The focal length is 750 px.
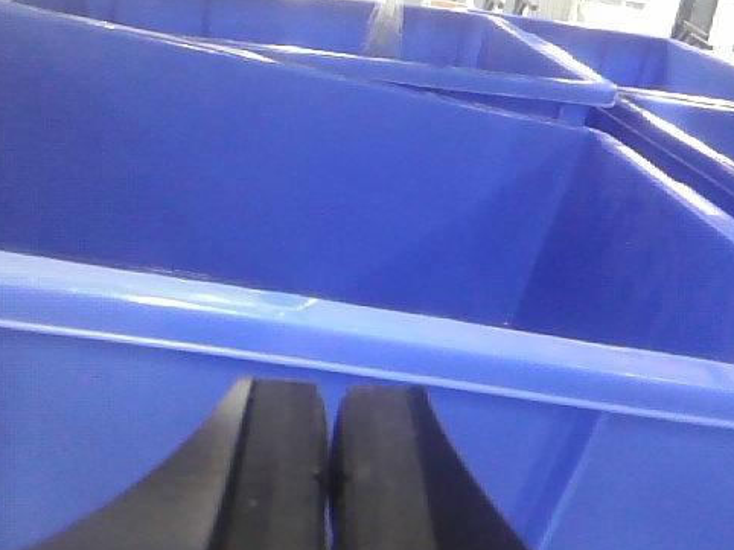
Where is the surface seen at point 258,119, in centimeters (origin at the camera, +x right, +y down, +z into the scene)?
(-7.4, -10.6, 50.6)

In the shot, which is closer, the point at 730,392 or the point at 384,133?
the point at 730,392

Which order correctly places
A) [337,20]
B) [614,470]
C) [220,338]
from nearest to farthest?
[220,338], [614,470], [337,20]

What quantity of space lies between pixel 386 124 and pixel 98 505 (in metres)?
0.352

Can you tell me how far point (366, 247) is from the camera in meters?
0.558

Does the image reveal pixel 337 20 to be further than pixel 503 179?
Yes

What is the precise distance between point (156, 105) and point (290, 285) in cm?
16.3

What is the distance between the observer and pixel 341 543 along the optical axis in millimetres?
81

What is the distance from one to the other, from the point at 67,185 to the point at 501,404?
373mm

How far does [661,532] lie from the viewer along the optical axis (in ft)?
0.925

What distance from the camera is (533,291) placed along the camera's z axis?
568 mm

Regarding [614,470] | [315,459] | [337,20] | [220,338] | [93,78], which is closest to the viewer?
[315,459]

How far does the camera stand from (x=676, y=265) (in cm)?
41.2

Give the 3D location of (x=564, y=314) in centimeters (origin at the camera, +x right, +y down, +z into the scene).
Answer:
(13.3, 2.7, 52.3)

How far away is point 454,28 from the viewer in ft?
2.712

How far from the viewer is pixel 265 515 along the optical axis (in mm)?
84

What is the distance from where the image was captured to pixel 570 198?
557 mm

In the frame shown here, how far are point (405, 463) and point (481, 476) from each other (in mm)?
174

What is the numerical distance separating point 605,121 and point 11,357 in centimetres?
50.0

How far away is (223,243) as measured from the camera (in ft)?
1.757

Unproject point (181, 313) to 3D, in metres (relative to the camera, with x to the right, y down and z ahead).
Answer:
(-0.051, 0.011, 0.207)

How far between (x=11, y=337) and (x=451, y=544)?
0.563ft

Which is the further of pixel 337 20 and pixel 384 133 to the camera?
pixel 337 20
